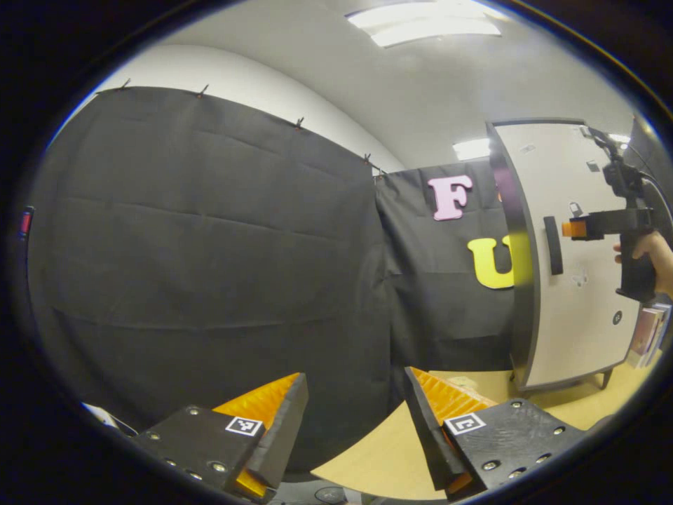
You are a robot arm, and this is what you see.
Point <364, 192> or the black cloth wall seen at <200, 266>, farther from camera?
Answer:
point <364, 192>
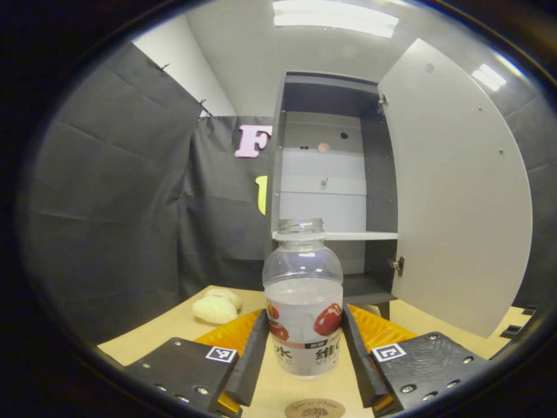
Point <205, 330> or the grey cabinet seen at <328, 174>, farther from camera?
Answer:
the grey cabinet seen at <328, 174>
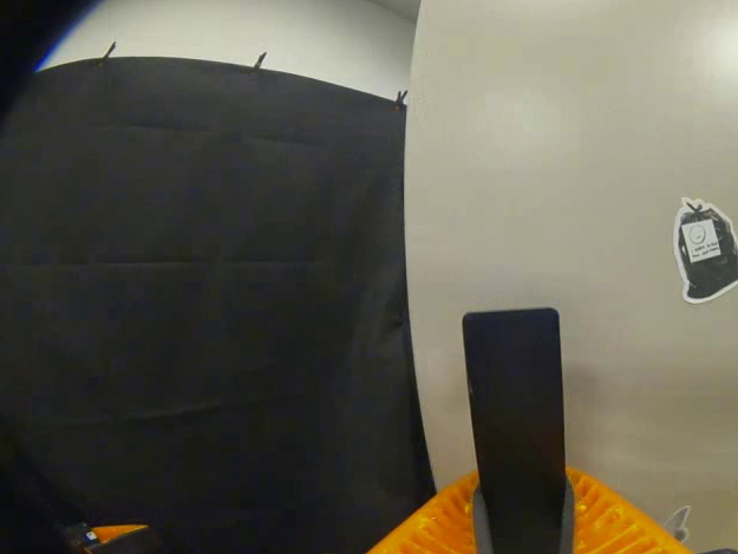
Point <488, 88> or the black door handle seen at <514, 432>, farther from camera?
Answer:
point <488, 88>
